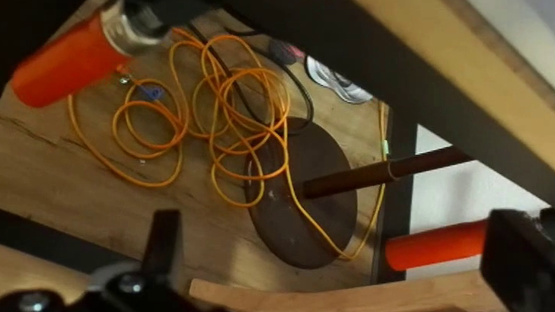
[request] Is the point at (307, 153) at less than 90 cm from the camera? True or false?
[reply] false
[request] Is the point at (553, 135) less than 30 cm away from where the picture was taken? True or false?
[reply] true
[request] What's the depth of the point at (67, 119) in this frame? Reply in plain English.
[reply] Depth: 102.2 cm.
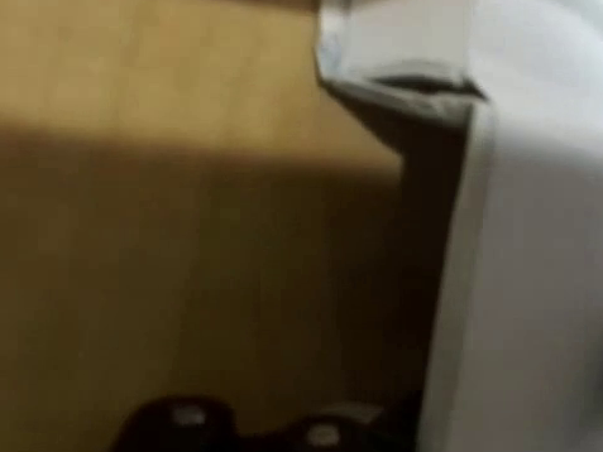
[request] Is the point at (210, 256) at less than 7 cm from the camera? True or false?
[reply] false
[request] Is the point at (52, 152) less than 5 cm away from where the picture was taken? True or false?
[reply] false
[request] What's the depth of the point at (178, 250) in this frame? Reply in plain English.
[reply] Depth: 14.1 cm.
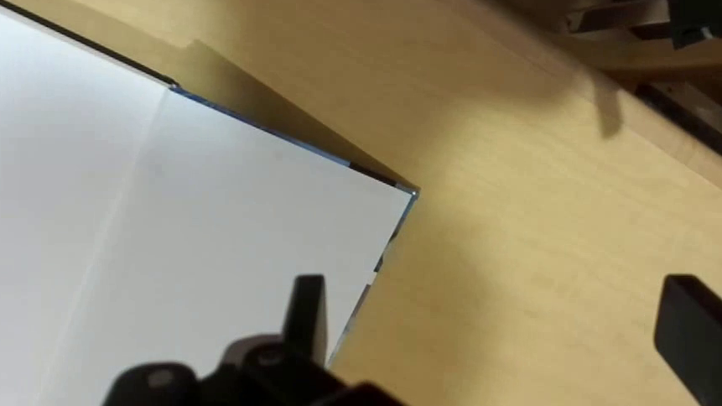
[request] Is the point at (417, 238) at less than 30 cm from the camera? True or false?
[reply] false
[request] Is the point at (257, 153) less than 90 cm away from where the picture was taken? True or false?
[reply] true
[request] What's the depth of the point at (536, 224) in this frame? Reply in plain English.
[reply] Depth: 49.1 cm.
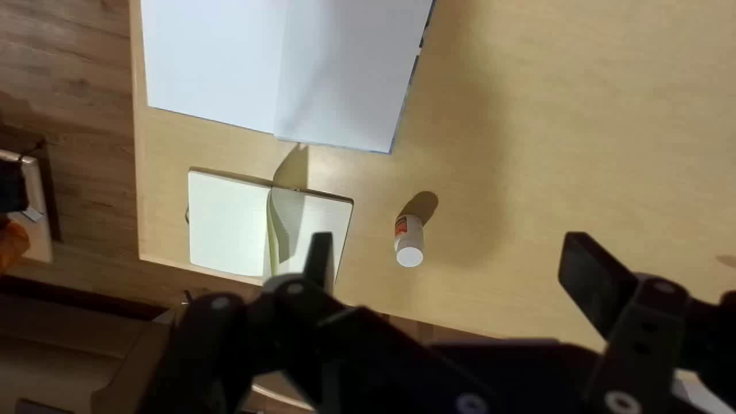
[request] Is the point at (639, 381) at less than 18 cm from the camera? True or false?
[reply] true
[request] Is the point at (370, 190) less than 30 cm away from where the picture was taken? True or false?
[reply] false
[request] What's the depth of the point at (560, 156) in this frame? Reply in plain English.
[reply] Depth: 68.3 cm.
